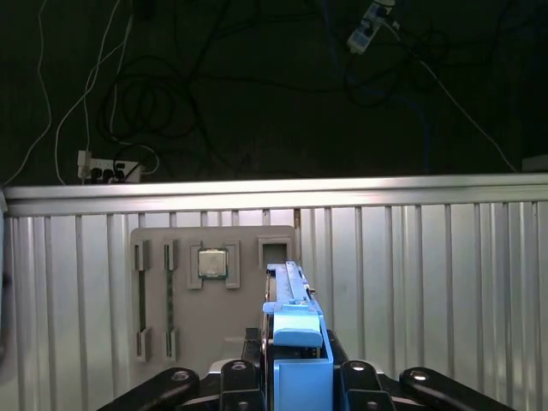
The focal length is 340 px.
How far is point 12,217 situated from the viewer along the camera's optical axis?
42.4 cm

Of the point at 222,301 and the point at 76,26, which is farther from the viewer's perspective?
the point at 76,26

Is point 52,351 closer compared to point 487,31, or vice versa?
point 52,351

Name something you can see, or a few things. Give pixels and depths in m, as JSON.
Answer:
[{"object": "disk", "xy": [291, 312], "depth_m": 0.131}, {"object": "grey parts tray", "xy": [156, 237], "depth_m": 0.419}, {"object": "worktop", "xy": [428, 283], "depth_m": 0.439}]

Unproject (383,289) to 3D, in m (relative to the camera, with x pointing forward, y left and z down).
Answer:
(0.438, -0.141, 0.104)

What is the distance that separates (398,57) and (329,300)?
3.749ft

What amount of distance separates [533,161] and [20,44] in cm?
196.9

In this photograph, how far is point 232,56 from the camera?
49.32 inches

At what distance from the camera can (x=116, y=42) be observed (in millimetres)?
1254

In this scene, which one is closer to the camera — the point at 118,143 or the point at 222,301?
the point at 222,301

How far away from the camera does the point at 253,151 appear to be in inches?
49.52

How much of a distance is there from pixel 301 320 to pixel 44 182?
1.431m

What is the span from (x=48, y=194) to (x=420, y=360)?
524 millimetres

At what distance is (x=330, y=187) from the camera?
0.436 m

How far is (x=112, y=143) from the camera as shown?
1.254 meters

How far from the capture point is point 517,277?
1.450 ft

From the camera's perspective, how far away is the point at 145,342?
401 mm

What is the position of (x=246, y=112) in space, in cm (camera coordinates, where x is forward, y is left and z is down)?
(125.7, 10.4, -36.2)
